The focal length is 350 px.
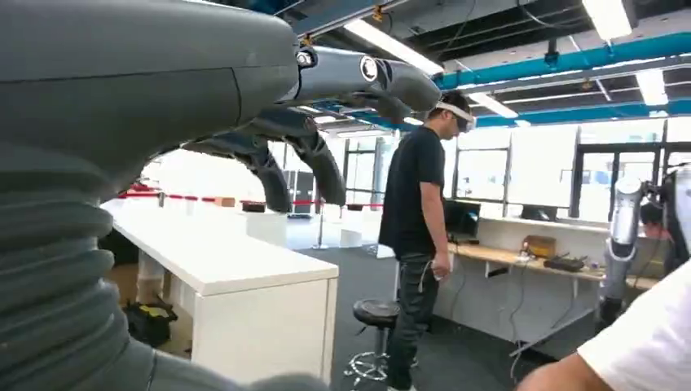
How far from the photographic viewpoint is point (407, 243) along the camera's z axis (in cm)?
173.3

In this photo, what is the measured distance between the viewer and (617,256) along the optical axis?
4.814 ft

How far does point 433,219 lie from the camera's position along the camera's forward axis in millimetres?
1641

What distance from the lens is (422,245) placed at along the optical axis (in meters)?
1.717
